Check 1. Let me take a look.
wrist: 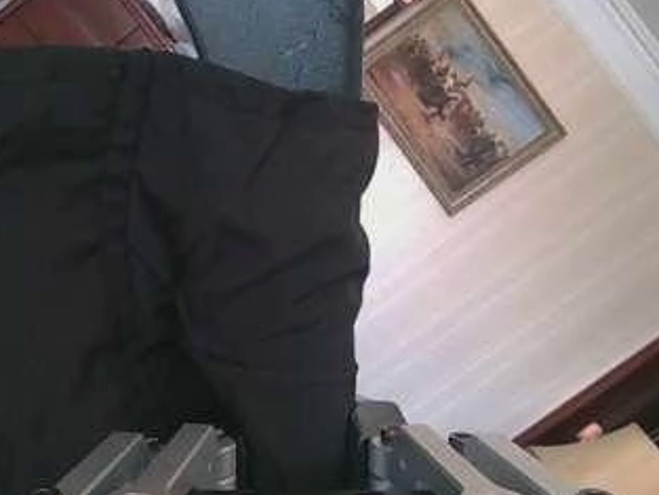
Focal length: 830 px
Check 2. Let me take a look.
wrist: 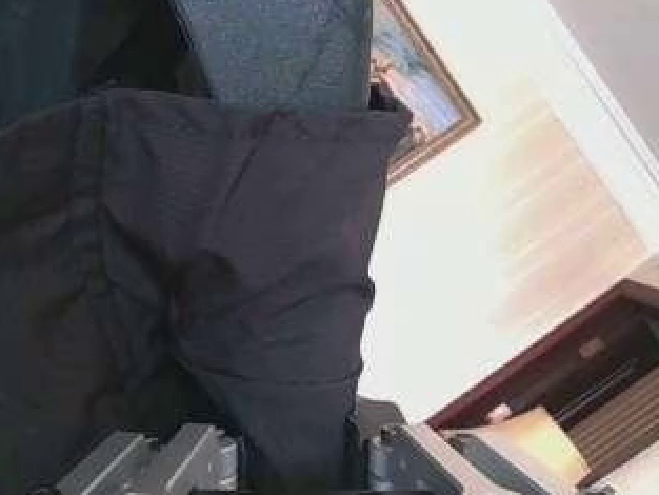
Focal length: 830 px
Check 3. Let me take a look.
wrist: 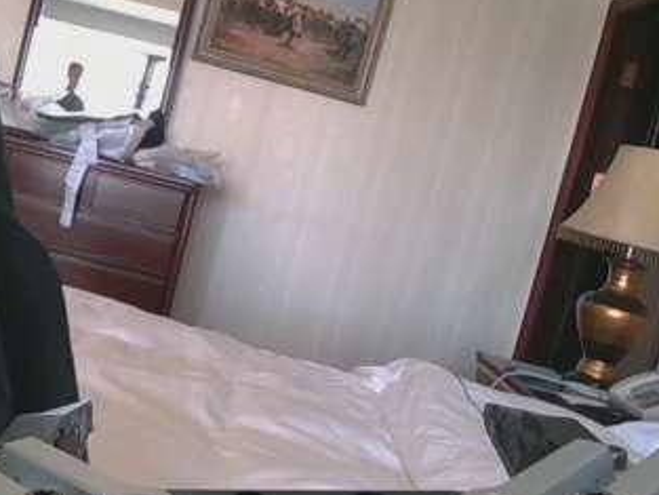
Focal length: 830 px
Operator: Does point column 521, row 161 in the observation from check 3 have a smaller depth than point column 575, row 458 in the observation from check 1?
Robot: no
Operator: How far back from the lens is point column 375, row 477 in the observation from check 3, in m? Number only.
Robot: 1.16
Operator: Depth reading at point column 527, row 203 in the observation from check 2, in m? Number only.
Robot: 3.79
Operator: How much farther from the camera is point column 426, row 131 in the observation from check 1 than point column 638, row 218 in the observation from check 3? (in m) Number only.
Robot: 1.23
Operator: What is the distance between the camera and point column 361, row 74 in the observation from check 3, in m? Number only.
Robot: 3.76
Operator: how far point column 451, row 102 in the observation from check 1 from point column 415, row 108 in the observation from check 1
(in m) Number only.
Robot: 0.16
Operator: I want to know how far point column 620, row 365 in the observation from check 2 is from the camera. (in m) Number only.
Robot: 3.74
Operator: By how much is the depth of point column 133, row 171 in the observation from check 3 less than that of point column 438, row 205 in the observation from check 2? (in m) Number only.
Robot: 0.54
